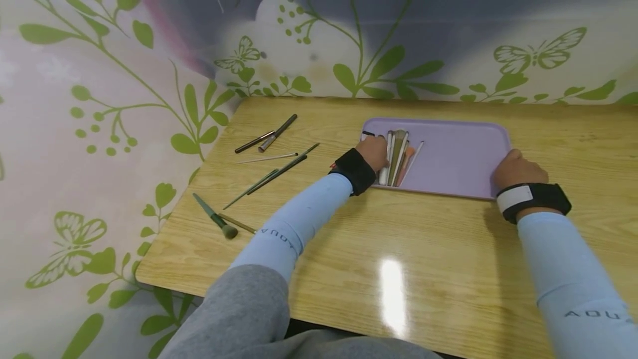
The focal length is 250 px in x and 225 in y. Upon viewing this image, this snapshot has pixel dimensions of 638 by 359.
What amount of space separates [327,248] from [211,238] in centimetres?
23.0

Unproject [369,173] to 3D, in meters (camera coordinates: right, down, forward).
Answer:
(0.080, -0.011, 0.400)

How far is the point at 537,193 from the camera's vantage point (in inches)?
13.99

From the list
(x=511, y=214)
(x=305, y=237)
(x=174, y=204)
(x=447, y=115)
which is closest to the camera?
(x=305, y=237)

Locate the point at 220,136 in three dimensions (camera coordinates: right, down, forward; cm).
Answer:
(-26.6, -13.0, 67.5)

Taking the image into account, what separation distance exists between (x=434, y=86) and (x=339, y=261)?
45.3 centimetres

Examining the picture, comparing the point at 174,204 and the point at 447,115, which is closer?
the point at 174,204

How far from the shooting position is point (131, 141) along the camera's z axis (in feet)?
1.426

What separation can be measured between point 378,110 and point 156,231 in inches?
23.53

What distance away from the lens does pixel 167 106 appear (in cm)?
49.6

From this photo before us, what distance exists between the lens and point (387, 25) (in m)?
0.454

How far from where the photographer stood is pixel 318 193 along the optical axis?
1.149ft

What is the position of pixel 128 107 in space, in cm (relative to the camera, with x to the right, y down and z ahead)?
(-32.6, -13.7, 43.1)

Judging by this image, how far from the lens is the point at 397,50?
0.494m

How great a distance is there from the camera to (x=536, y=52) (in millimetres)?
426

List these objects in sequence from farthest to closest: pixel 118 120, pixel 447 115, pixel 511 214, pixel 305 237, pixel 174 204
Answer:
1. pixel 447 115
2. pixel 174 204
3. pixel 118 120
4. pixel 511 214
5. pixel 305 237

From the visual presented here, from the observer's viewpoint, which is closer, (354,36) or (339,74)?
(354,36)

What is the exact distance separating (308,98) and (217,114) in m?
0.254

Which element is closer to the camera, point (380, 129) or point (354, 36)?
point (354, 36)

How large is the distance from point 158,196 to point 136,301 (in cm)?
21.4

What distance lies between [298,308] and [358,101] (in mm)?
572

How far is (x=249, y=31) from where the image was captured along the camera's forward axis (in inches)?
21.93

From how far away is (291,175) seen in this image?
1.851ft
